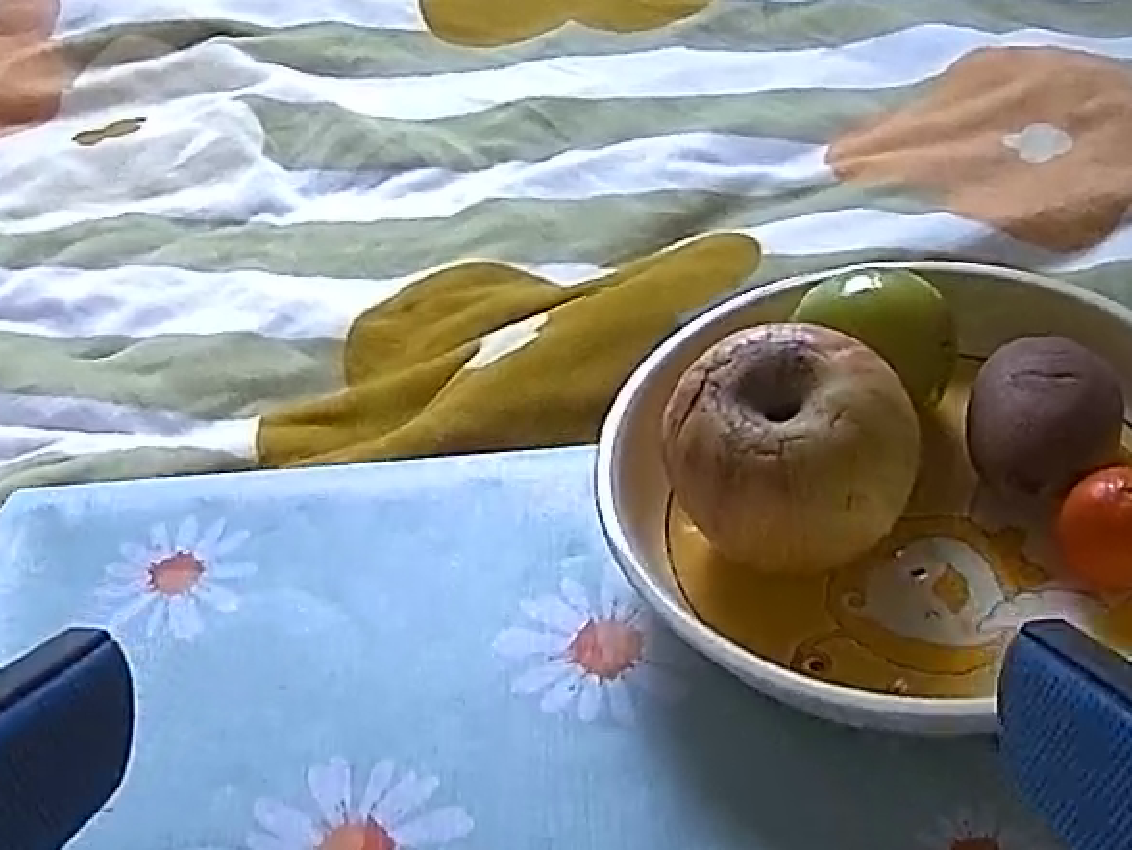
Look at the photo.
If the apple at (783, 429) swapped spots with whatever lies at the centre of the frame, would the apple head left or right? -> left
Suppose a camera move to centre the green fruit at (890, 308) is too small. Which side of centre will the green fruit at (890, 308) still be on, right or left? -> right
